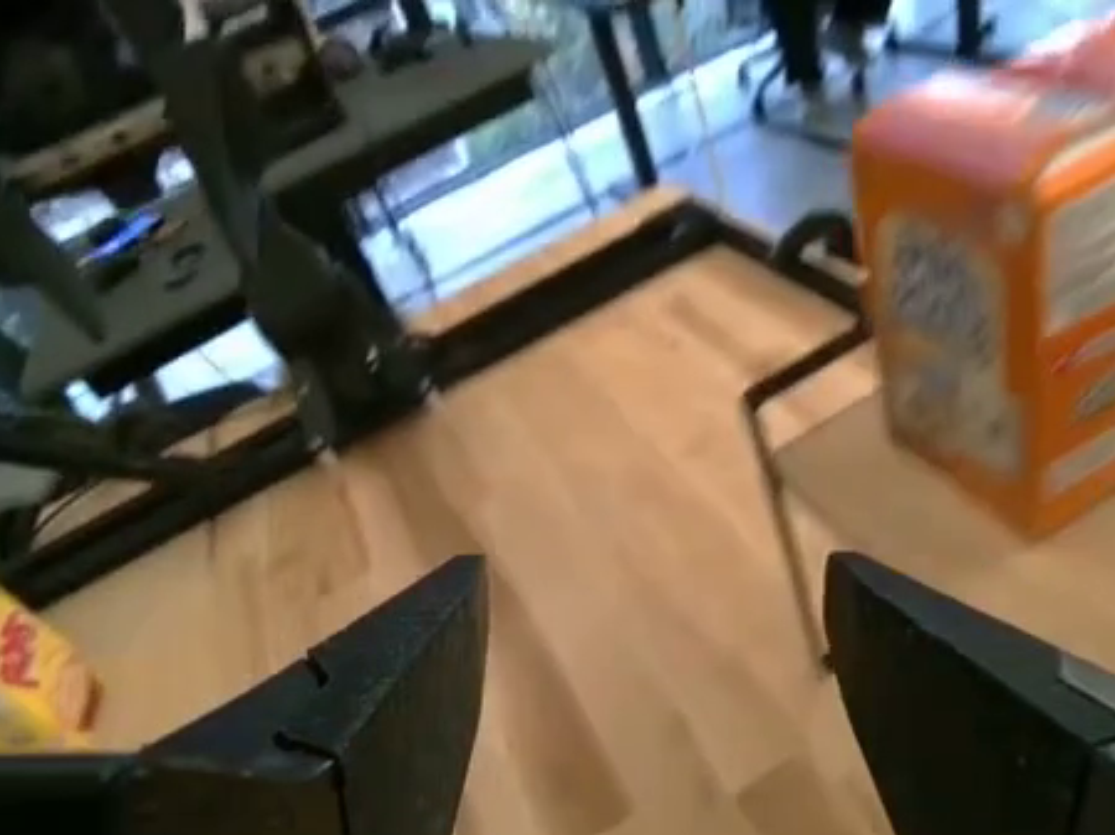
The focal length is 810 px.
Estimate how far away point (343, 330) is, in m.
0.690
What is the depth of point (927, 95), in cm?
22.4
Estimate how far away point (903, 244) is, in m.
0.235
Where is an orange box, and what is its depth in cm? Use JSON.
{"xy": [1012, 169], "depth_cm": 18.7}
